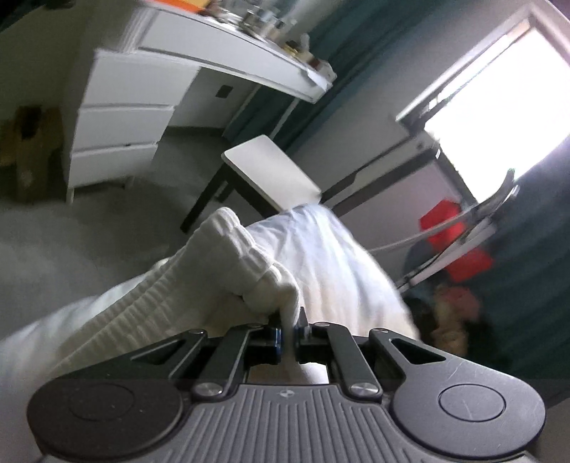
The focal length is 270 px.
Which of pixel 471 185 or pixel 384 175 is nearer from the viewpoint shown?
pixel 384 175

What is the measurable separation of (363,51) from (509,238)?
139.1 cm

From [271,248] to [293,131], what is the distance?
1.40 m

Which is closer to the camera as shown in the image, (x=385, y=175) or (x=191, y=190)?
(x=385, y=175)

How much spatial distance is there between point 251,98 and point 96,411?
1.79 meters

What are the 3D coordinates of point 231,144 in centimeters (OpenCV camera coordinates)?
(-39.2, -70.8, 170.6)

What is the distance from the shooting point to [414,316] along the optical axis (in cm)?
106.1

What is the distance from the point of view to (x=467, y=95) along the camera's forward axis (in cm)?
113.7

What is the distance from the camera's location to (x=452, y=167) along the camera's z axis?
1269 mm

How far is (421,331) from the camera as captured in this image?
3.351 feet

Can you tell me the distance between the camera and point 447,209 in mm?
1023

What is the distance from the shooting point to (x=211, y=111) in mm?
1480

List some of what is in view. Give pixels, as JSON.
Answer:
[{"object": "white ribbed garment", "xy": [213, 281]}]

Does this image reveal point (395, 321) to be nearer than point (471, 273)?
Yes

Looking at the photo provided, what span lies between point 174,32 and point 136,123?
34.3cm

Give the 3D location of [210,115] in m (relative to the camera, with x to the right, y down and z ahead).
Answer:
(-0.501, -0.846, 1.501)

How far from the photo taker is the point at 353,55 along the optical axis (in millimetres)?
1284

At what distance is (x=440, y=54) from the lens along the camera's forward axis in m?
1.10
